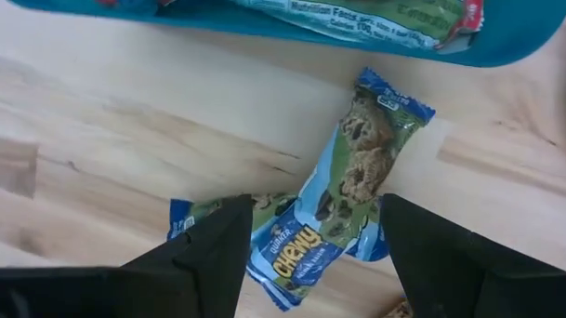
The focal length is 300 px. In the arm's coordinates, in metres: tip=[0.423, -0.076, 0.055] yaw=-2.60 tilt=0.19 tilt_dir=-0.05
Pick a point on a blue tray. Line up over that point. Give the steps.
Blue tray: pixel (511, 41)
Where the gripper would land: (323, 174)
Offset right in the image ≈ 0.062 m
Offset up in the image ≈ 0.057 m
Image right, in the arm's axes = (cos(yaw), sin(yaw)) = (cos(-2.60), sin(-2.60)) = (-0.857, -0.516)
Image up, in the arm's axes = (-sin(yaw), cos(yaw)) = (0.516, -0.857)
Move = offset right × image right + offset up × image up = 0.062 × (-0.857, -0.516) + 0.057 × (0.516, -0.857) = (-0.024, -0.081) m
Goal = tip + move = (0.423, -0.076) + (-0.024, -0.081) = (0.399, -0.157) m
Length of the move = √((-0.024)² + (-0.081)²) = 0.084 m
Lined up before moving (within 0.02 m)? 0.084 ≥ 0.02, so no
